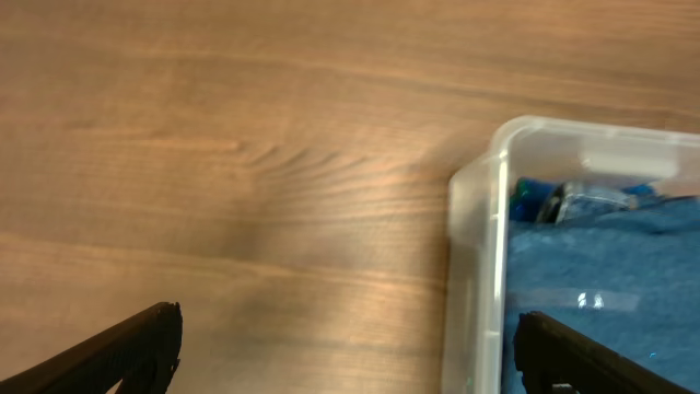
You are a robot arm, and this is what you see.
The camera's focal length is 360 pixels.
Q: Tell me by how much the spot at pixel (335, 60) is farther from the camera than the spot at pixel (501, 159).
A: 5.3 in.
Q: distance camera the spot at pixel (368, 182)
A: 14.9 in.
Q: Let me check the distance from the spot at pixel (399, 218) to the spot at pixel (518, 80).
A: 8.3 in.
